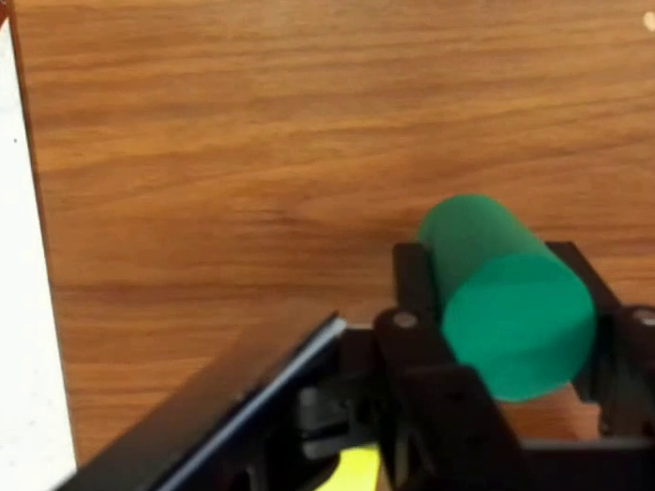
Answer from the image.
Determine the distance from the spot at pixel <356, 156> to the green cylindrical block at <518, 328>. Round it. 4 in
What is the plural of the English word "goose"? Geese
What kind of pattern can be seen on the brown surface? It has a wood-grain pattern of darker and lighter streaks.
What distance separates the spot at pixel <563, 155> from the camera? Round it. 8 in
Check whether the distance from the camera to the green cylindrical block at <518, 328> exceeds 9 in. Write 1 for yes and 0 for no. 0
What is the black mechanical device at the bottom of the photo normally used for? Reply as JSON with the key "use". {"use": "grasping and holding objects"}
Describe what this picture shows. A black gripper is around a green cylinder above a brown wood-grain surface, with a white area along the left edge.
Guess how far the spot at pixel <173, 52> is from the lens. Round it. 8 in
